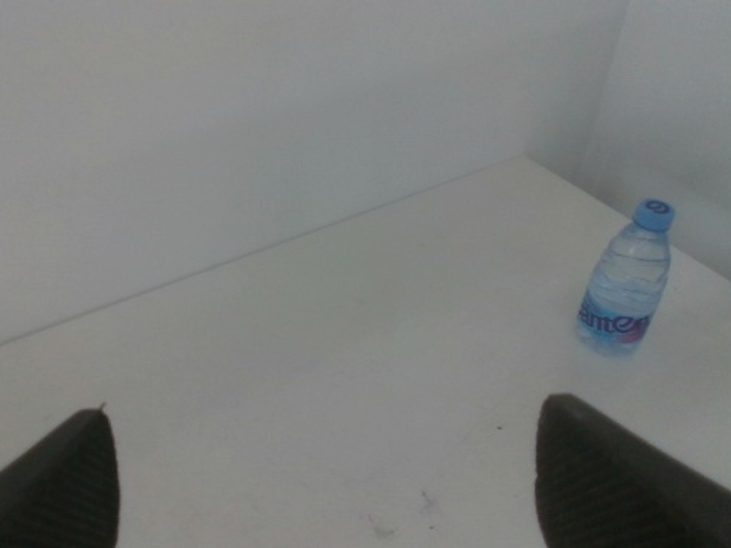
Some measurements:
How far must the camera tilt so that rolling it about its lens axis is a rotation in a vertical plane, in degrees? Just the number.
41
